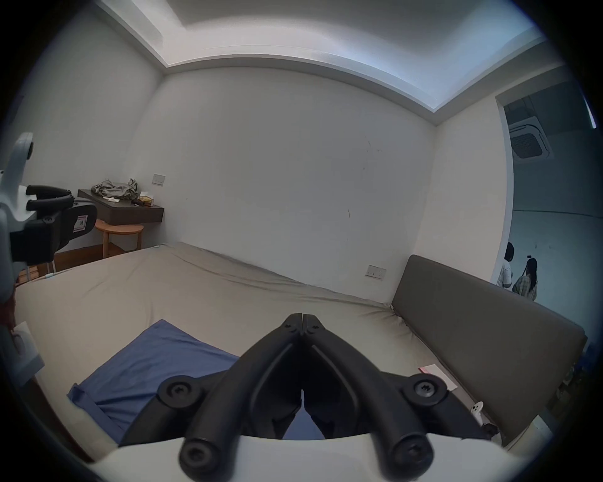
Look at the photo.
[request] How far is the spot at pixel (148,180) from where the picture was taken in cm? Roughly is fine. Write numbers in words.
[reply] One hundred thirty-three centimetres
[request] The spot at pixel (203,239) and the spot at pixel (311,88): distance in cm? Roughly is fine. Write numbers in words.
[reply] One hundred sixty-six centimetres
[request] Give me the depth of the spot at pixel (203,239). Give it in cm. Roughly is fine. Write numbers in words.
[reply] One hundred forty centimetres
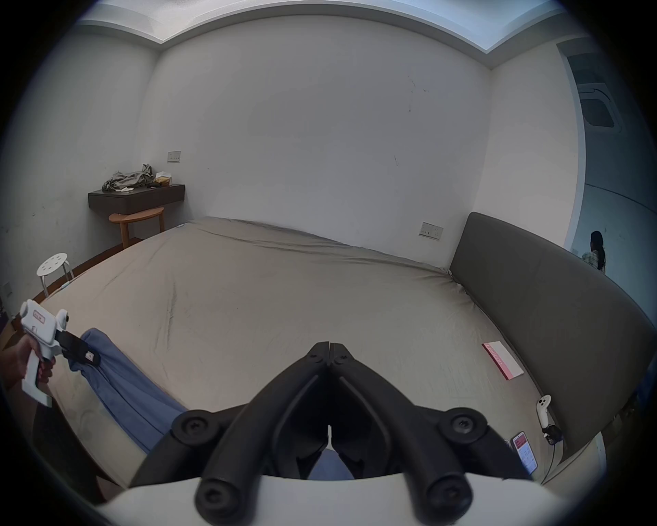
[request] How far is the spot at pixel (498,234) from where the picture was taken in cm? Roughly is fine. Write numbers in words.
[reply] Eighty-four centimetres
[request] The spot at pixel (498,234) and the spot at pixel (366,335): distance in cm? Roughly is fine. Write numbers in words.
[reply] Ninety-nine centimetres
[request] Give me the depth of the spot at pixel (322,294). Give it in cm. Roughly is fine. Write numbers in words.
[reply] Seventy-five centimetres
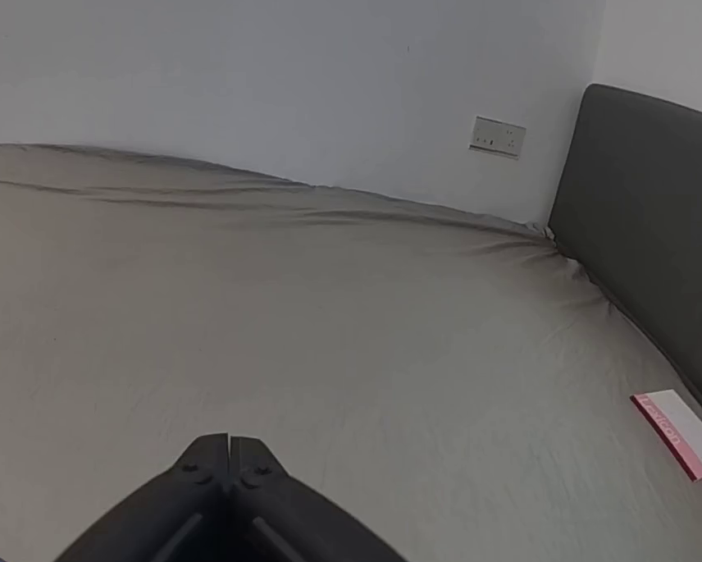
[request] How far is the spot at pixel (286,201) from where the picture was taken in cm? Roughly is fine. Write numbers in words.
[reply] One hundred twenty centimetres
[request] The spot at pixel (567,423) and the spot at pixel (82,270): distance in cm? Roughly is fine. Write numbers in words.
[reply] Eighty-three centimetres
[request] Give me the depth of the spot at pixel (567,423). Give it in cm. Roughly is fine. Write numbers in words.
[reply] Sixty-seven centimetres
